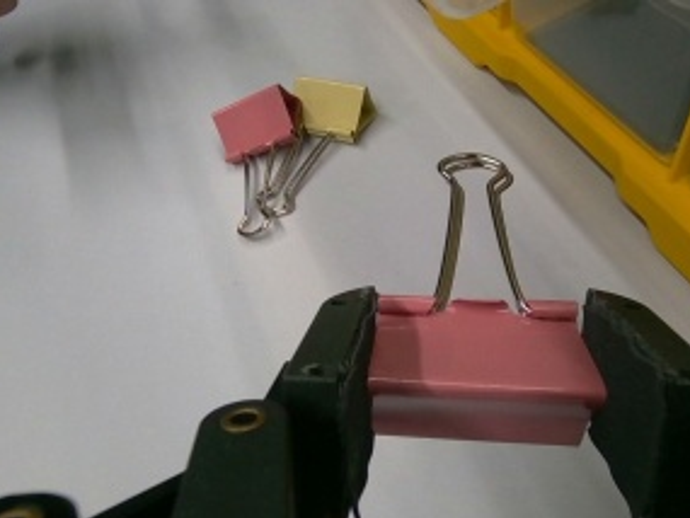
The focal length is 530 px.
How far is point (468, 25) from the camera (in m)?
0.268
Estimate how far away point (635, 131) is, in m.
0.207
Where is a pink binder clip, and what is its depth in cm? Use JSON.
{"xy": [483, 373], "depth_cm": 7.9}
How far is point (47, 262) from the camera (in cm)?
26.2
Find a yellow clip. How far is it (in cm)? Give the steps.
Pixel: (337, 102)
Edge pixels: (303, 105), (373, 116)
Span in pixels = sqrt((373 - 303)^2 + (116 - 105)^2) = 71 px
Actual span ≈ 3.6 cm
Depth = focal length * actual span / span in pixels = 530 * 3.6 / 71 = 26.9 cm
